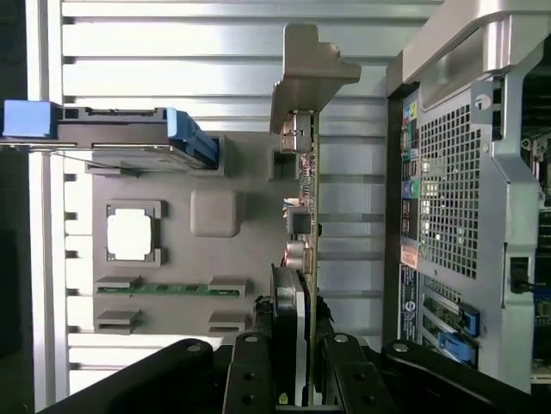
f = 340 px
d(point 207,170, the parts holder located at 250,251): 9 cm
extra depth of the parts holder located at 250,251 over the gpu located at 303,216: 20 cm
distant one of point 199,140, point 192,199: Point 199,140
